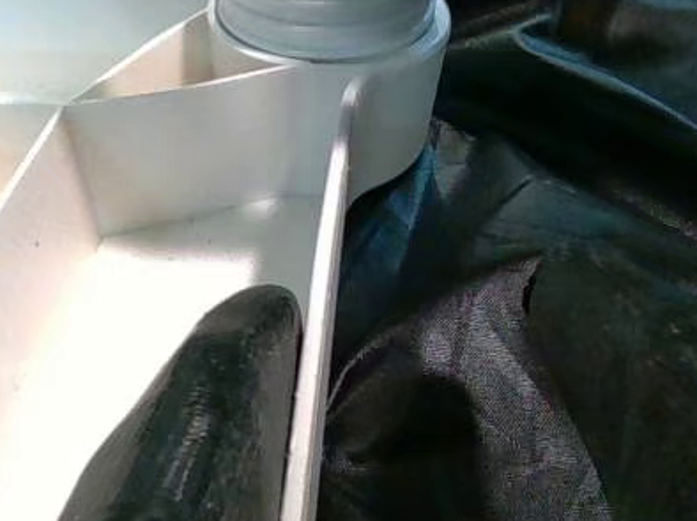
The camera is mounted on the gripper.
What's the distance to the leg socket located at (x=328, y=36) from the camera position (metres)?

0.139

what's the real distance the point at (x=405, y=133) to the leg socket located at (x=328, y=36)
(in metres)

0.028

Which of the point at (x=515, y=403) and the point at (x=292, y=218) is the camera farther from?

point at (x=292, y=218)

